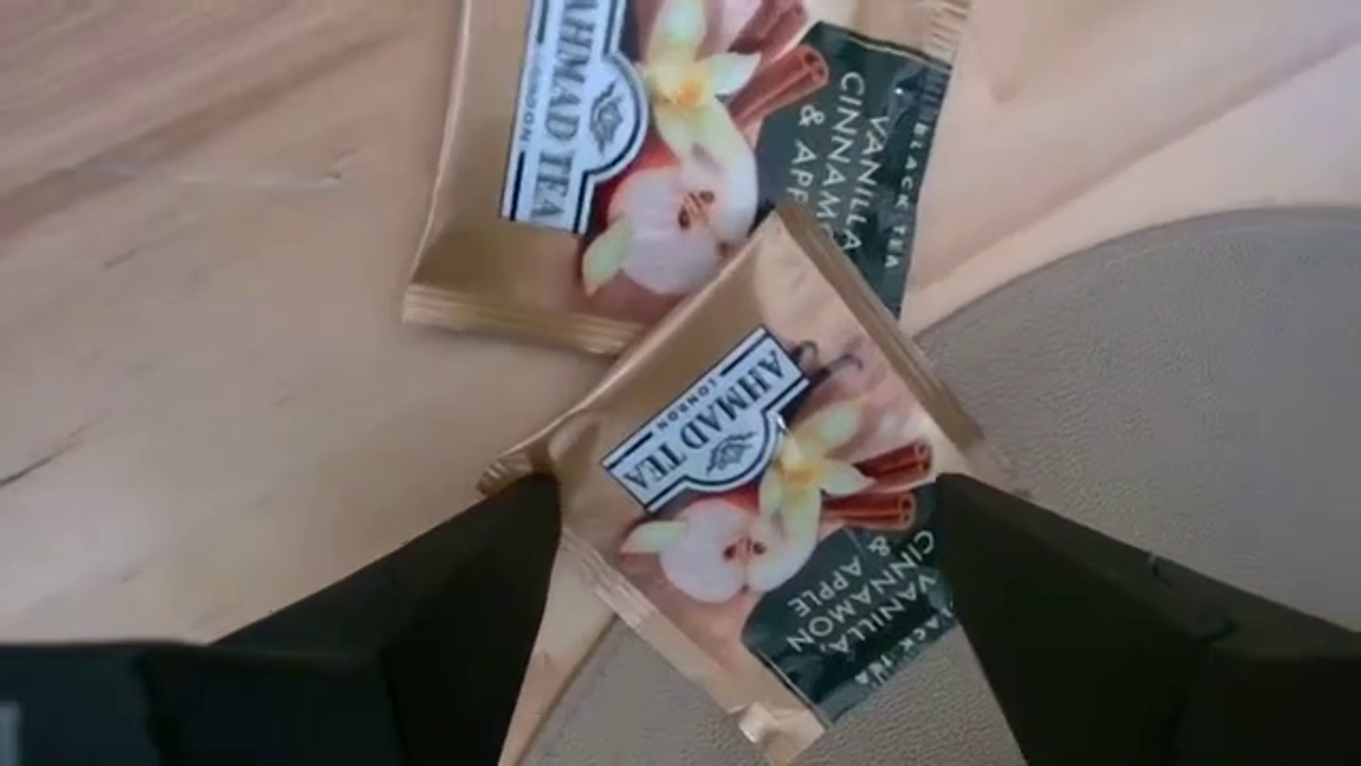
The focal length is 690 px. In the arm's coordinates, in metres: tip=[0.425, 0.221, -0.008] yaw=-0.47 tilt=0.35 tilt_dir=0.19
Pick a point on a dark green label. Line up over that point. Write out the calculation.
Dark green label: at (853, 618)
Spot straight below the gripper: (749, 509)
Error right in the picture ≈ 0.016 m
Error up in the picture ≈ -0.018 m
Picture right, in the arm's axes = (cos(yaw), sin(yaw)) = (cos(-0.47), sin(-0.47)) = (0.892, -0.453)
Picture up, in the arm's axes = (-sin(yaw), cos(yaw)) = (0.453, 0.892)
Move = error right × picture right + error up × picture up = 0.016 × (0.892, -0.453) + (-0.018) × (0.453, 0.892) = (0.006, -0.023) m
Target = tip + move = (0.425, 0.221) + (0.006, -0.023) = (0.431, 0.198) m
Length of the move = √(0.006² + (-0.023)²) = 0.024 m
Lined up before the move (within 0.02 m)? 0.024 ≥ 0.02, so no
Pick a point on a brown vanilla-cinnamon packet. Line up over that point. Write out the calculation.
Brown vanilla-cinnamon packet: at (653, 115)
Spot straight below the gripper: (749, 509)
Error right in the picture ≈ -0.017 m
Error up in the picture ≈ 0.056 m
Picture right, in the arm's axes = (cos(yaw), sin(yaw)) = (cos(-0.47), sin(-0.47)) = (0.892, -0.453)
Picture up, in the arm's axes = (-sin(yaw), cos(yaw)) = (0.453, 0.892)
Move = error right × picture right + error up × picture up = -0.017 × (0.892, -0.453) + 0.056 × (0.453, 0.892) = (0.010, 0.058) m
Target = tip + move = (0.425, 0.221) + (0.010, 0.058) = (0.435, 0.279) m
Length of the move = √(0.010² + 0.058²) = 0.059 m
Lined up before the move (within 0.02 m)? 0.059 ≥ 0.02, so no
